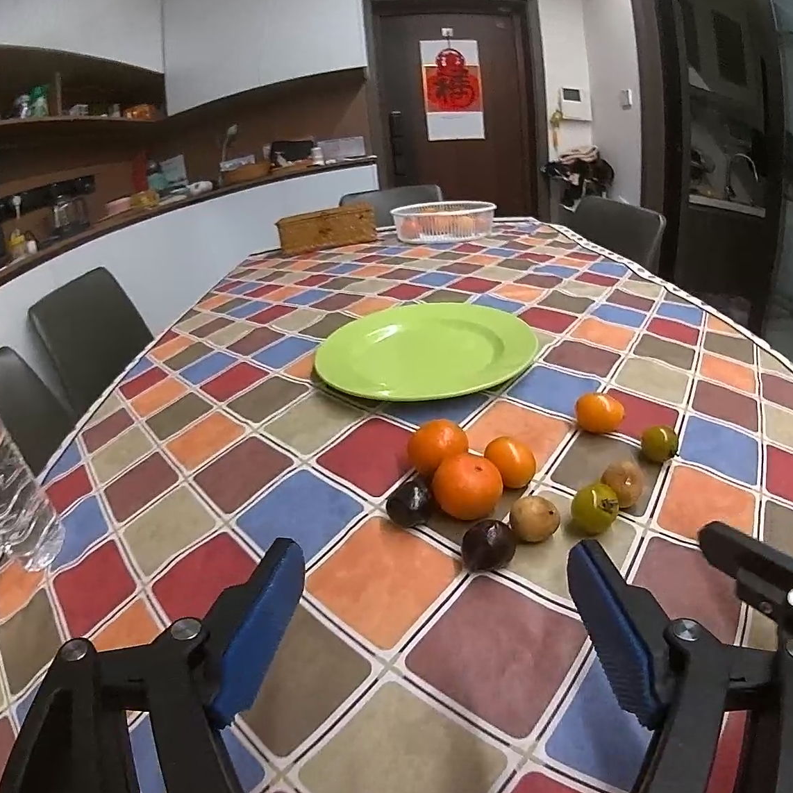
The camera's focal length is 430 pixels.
Checking the brown fruit at [535, 519] against the green plate, the farther from the camera turns out to be the green plate.
A gripper closing on the brown fruit at [535, 519] needs an opening of about 28 mm.
The width across the dark purple fruit at [488, 544] works out to 29 mm.
From the viewpoint of this photo, the dark purple fruit at [488, 544] is 215 mm away.
